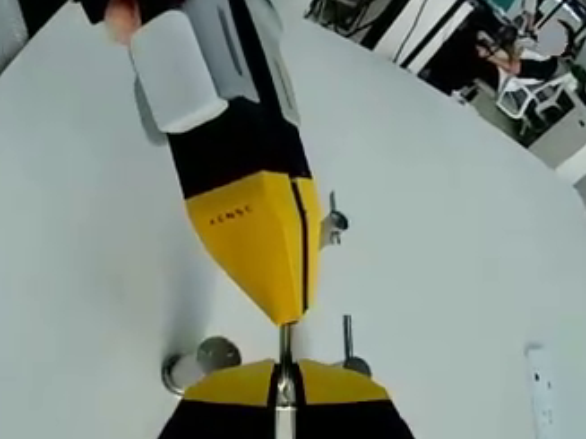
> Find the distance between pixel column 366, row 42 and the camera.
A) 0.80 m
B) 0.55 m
A
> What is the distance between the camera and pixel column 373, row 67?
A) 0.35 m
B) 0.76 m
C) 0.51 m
C
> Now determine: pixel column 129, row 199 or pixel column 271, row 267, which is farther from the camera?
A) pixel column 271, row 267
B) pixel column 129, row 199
B
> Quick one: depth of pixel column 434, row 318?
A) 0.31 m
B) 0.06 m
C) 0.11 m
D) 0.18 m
A
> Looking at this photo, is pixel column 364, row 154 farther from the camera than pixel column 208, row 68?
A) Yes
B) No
A
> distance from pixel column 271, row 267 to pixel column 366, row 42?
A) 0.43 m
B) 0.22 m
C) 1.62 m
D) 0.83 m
D
